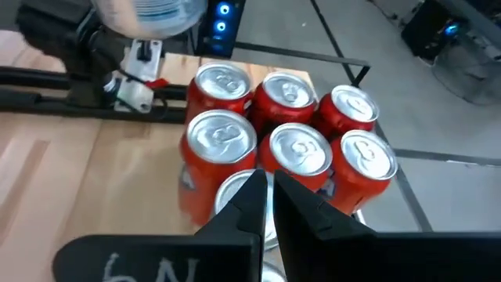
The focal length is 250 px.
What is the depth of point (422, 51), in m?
2.753
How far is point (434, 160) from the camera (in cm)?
179.3
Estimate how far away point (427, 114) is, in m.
2.143
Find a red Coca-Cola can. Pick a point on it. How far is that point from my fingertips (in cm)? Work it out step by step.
Where the fingertips would meet: pixel (272, 184), depth: about 10.9 cm
Red Coca-Cola can: pixel (220, 84), depth: about 24.3 cm
Ahead = object depth - fingertip depth = 24.3 - 10.9 = 13.4 cm
Right of the fingertips: about -3.7 cm
Down from the fingertips: about -7.2 cm
Distance = sqrt(ahead^2 + right^2 + down^2) = sqrt(13.4^2 + (-3.7)^2 + (-7.2)^2) = 15.7 cm
